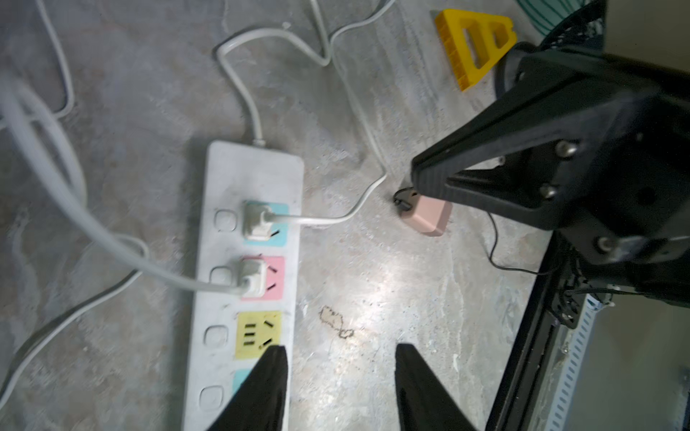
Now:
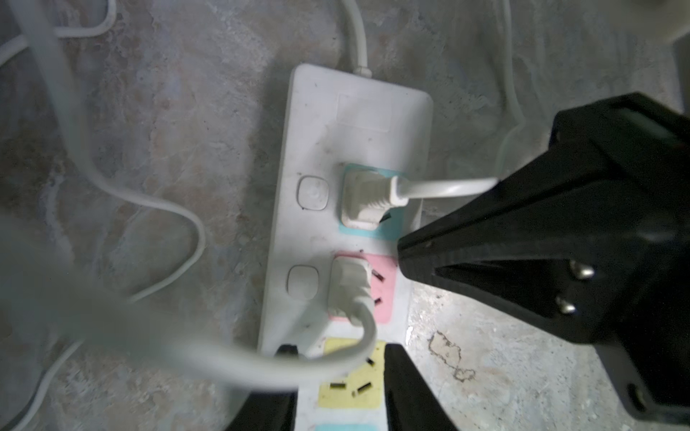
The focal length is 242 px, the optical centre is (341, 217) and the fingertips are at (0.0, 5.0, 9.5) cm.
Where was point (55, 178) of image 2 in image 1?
[20, 221]
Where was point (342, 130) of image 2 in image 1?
[244, 180]
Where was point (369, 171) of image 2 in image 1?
[263, 205]
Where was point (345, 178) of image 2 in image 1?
[247, 210]
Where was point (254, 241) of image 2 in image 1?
[187, 255]
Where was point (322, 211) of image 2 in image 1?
[233, 231]
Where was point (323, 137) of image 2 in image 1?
[231, 185]
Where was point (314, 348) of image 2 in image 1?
[231, 320]
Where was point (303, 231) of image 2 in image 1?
[220, 245]
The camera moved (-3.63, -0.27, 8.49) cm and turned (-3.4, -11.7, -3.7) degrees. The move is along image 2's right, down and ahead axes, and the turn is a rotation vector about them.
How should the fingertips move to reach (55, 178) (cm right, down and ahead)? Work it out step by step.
Match in image 1: (20, 221)
Lens distortion: small
Corrected for the turn = (20, 221) rotated by (3.4, 11.7, 3.7) degrees = (129, 192)
Disparity in x = 129 - 55 = 74 px
Pixels from centre = 129 - 341 = -212 px
Depth = (focal length · move right - pixels from centre · move ahead) / disparity = (242 · (-3.63) - (-212) · 8.49) / 74 = (-878.46 - (-1799.88)) / 74 = 921.42 / 74 = 12.5 cm
Right of the camera ≈ -14.9 cm
Down from the camera ≈ -1.9 cm
From the fingertips = (right, down, depth) - fingertips = (-14.9, -1.9, 12.5) - (0.0, 5.0, 9.5) = (-14.9, -6.9, 3.0) cm
Would the fingertips close on that exact spot? no
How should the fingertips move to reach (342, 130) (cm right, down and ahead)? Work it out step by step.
Match in image 1: (244, 180)
Lens distortion: small
Corrected for the turn = (244, 180) rotated by (3.4, 11.7, 3.7) degrees = (300, 163)
Disparity in x = 300 - 342 = -42 px
Pixels from centre = 300 - 341 = -41 px
Depth = (focal length · move right - pixels from centre · move ahead) / disparity = (242 · (-3.63) - (-41) · 8.49) / (-42) = (-878.46 - (-348.09)) / (-42) = -530.37 / (-42) = 12.6 cm
Right of the camera ≈ 0.1 cm
Down from the camera ≈ -4.3 cm
From the fingertips = (right, down, depth) - fingertips = (0.1, -4.3, 12.6) - (0.0, 5.0, 9.5) = (0.1, -9.3, 3.1) cm
Would the fingertips close on that exact spot? no
